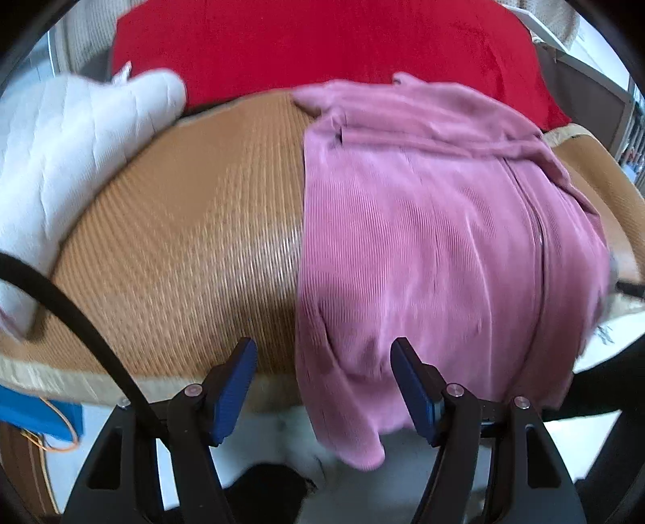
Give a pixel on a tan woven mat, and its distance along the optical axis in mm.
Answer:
(182, 242), 175 mm

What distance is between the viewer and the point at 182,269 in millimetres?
164

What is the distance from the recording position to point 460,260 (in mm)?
138

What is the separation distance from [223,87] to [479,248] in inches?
21.77

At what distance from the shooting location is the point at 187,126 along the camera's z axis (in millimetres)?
323

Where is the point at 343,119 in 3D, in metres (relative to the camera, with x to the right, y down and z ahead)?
(0.023, -0.160, 0.214)

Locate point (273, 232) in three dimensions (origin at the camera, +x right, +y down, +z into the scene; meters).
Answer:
(-0.034, -0.032, 0.176)

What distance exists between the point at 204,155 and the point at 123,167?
0.15 meters

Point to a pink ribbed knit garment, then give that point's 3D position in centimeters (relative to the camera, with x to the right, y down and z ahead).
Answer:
[435,250], at (7.2, -1.6, 14.3)

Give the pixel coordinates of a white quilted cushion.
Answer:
(61,161)

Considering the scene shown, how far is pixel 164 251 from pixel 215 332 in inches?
3.30

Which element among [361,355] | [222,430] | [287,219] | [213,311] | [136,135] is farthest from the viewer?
[136,135]

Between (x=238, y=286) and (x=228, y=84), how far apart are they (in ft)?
1.62

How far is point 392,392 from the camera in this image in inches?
4.82

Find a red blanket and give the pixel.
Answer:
[315,44]

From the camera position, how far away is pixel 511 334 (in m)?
0.13

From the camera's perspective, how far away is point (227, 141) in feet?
0.86

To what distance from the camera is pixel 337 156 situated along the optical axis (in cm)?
19.6

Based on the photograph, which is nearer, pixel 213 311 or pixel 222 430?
pixel 222 430

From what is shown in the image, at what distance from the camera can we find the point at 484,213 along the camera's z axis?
0.15 metres

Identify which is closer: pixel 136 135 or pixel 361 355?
pixel 361 355
